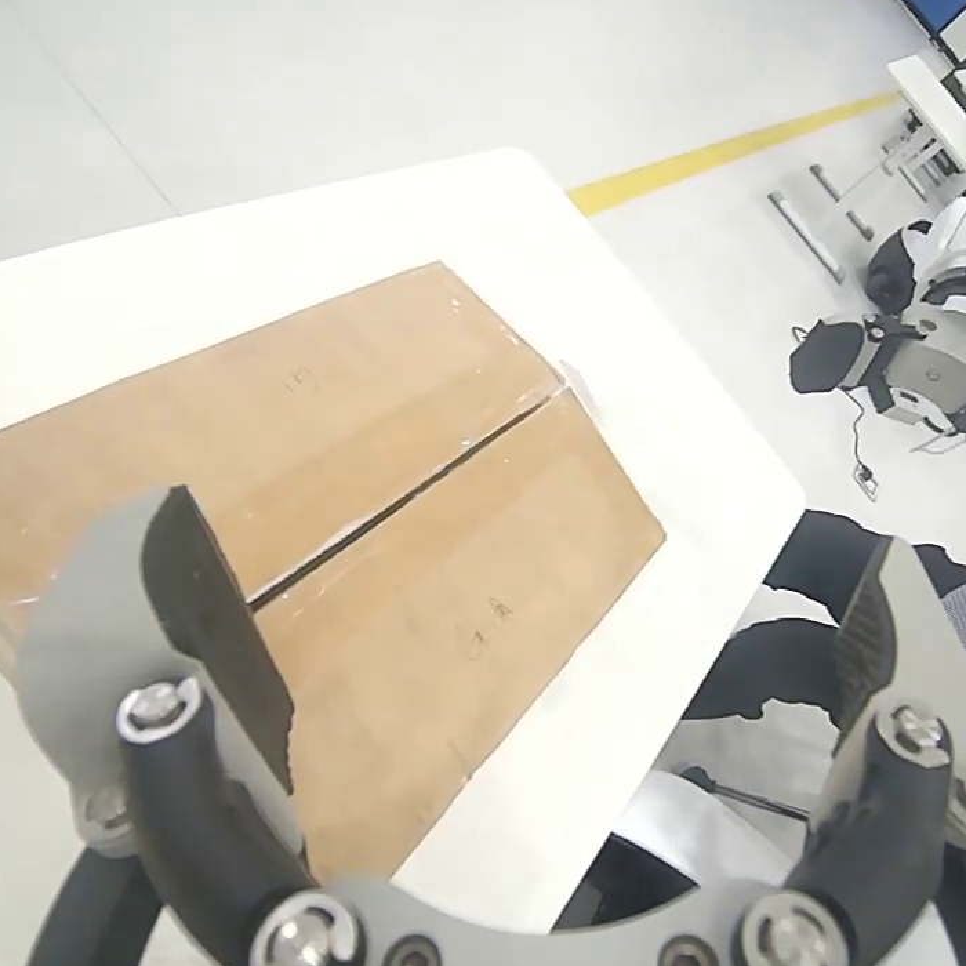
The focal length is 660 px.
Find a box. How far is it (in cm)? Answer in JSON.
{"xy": [425, 520], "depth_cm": 34.2}
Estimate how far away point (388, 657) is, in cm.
30.1
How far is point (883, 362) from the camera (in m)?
0.432
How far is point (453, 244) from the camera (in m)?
0.687
